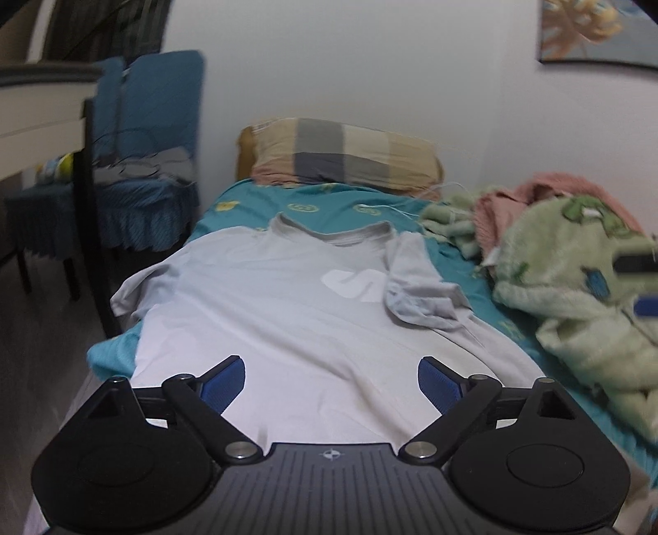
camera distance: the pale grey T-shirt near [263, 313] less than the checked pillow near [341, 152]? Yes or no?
Yes.
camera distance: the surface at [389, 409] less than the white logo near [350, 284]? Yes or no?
Yes.
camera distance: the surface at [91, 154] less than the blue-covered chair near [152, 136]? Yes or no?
Yes.
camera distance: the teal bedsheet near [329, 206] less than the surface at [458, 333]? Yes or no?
No.
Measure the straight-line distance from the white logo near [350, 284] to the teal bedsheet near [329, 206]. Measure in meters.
Approximately 0.426 meters.
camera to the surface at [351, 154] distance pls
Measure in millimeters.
Approximately 976 millimeters.
